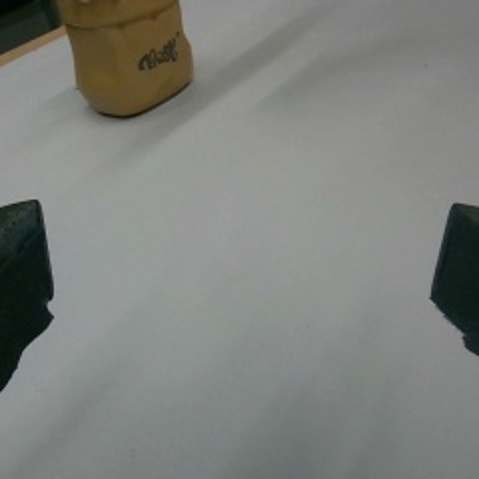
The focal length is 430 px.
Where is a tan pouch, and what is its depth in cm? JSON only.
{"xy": [132, 60], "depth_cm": 27.2}
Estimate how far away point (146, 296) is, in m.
0.183
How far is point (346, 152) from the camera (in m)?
0.235
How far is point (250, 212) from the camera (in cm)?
21.1
